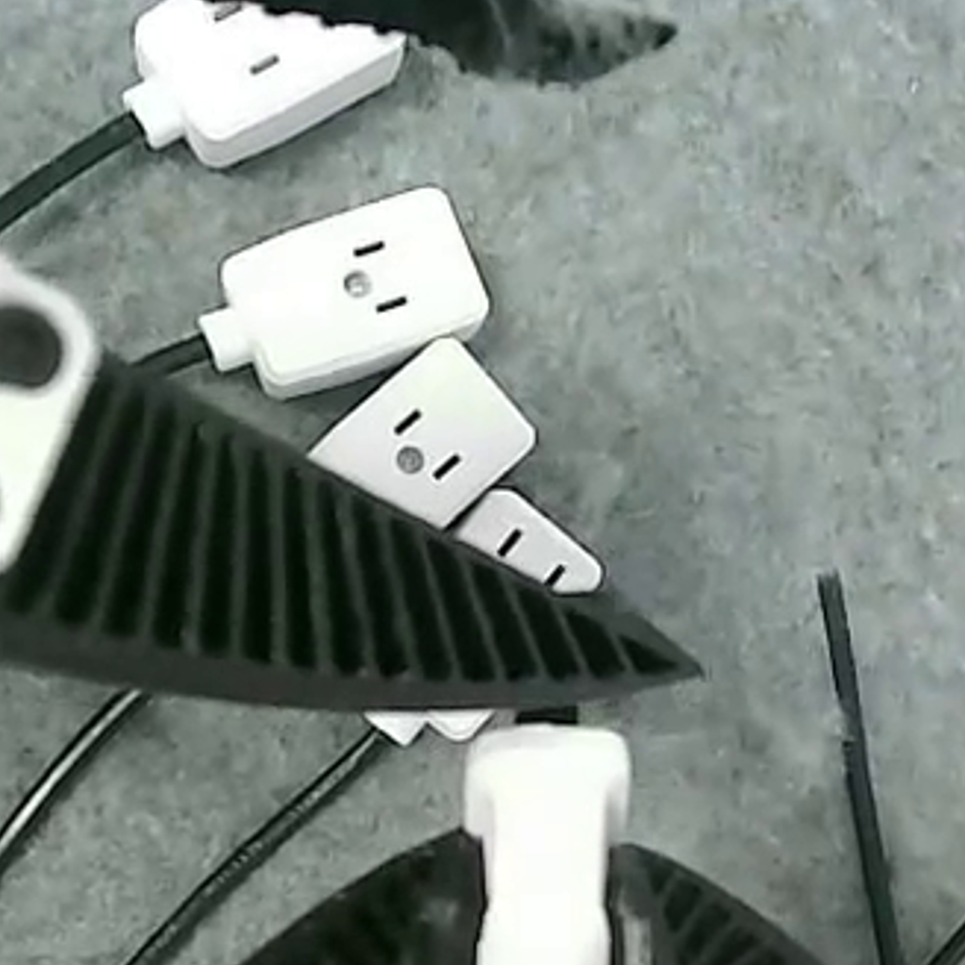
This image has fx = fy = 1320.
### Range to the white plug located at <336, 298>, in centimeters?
27.5 centimeters

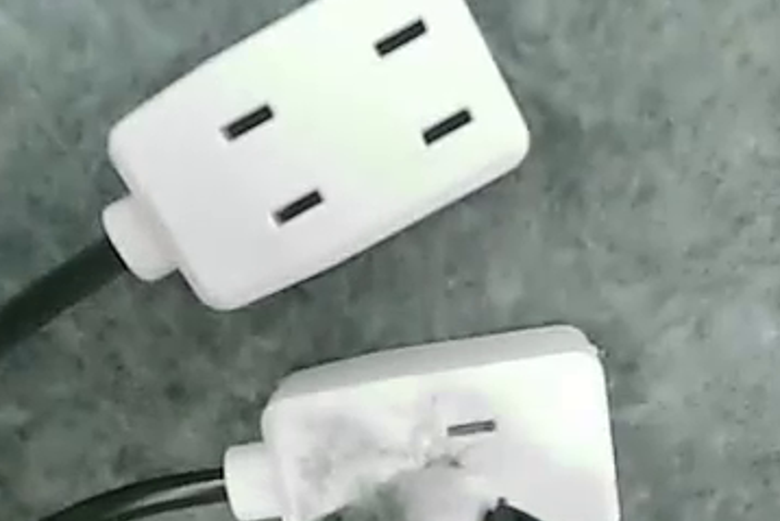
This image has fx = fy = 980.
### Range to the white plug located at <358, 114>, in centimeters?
12.6 centimeters

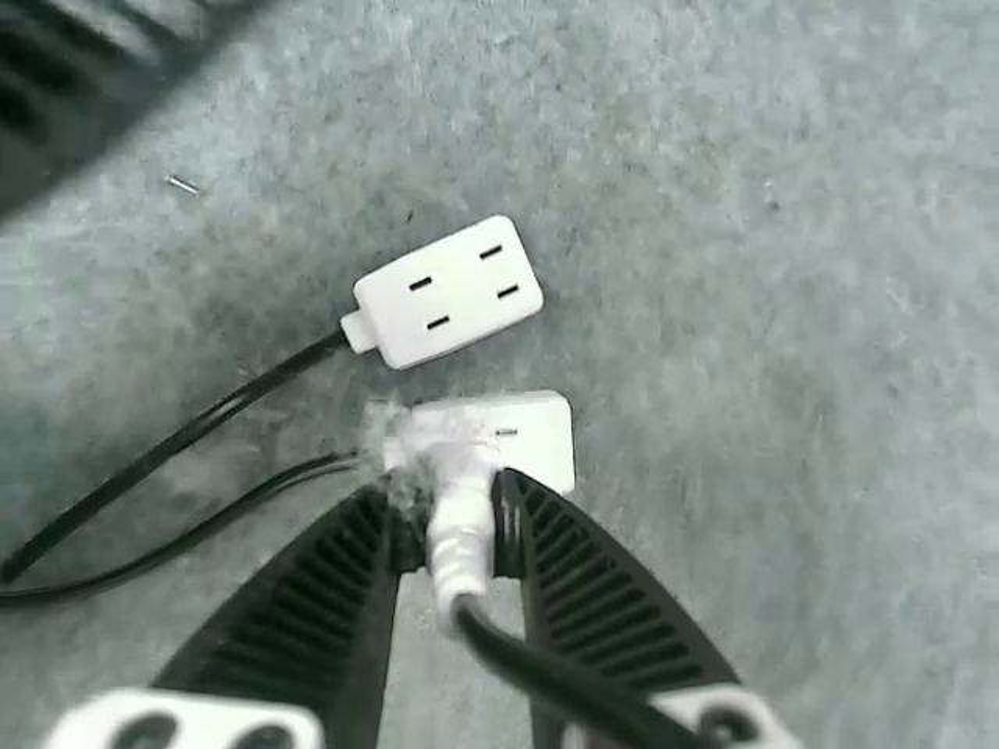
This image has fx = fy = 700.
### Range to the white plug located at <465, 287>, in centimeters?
20.2 centimeters

